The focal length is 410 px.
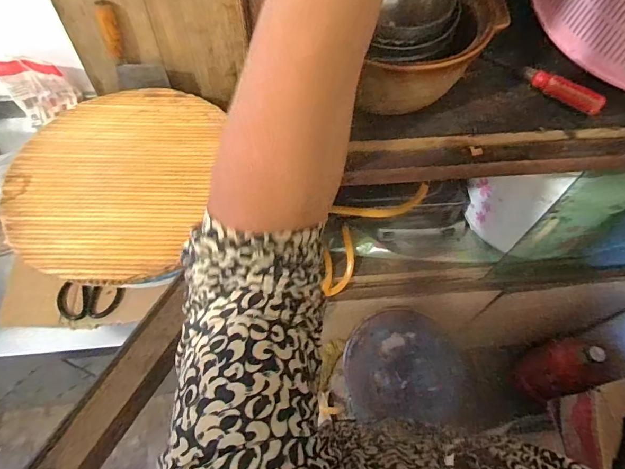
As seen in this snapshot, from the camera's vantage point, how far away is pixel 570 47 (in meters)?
0.526

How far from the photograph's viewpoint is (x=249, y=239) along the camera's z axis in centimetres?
24.0

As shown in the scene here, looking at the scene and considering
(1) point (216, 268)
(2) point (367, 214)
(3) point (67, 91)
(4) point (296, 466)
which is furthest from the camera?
(3) point (67, 91)

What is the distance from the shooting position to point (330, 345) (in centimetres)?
104.4

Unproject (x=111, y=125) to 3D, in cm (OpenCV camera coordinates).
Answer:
(-39.6, -21.4, 81.9)

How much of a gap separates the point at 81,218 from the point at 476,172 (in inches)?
25.69

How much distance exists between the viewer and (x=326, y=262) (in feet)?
2.763

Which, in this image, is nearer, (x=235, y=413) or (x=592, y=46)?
(x=235, y=413)

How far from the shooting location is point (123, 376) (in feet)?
1.080

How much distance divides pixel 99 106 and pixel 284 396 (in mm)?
814

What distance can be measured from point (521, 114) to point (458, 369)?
54.1 cm

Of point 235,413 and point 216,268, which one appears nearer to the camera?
point 235,413

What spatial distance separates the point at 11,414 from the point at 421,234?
155.3cm

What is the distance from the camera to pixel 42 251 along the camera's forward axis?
67.0cm

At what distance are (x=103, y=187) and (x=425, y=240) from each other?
64.3 cm

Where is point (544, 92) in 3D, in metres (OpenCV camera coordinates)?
(0.302, -0.184, 0.534)

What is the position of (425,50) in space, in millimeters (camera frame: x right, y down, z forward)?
(119, -194, 434)

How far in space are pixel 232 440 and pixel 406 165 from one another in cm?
39.1

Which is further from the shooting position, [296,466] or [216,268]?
[216,268]

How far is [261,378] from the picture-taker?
0.208m

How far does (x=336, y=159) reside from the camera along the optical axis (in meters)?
0.244

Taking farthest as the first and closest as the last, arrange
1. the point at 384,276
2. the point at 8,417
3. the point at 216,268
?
the point at 8,417, the point at 384,276, the point at 216,268

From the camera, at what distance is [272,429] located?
196mm
